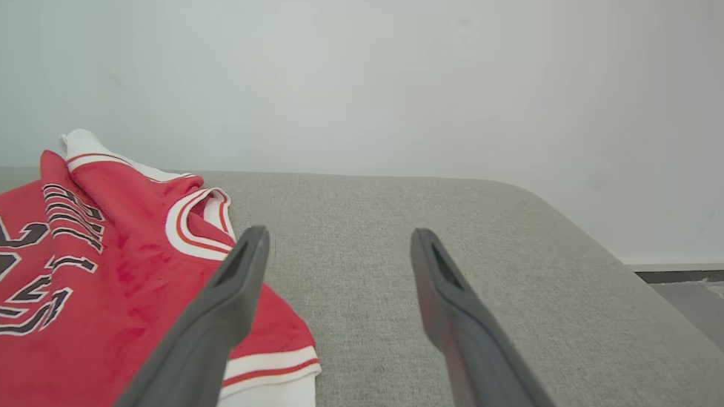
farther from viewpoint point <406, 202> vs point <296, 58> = Point <296, 58>
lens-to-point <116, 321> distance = 8.2 in
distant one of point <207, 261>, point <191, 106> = Point <191, 106>
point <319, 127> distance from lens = 24.8 in
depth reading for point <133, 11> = 19.8 in
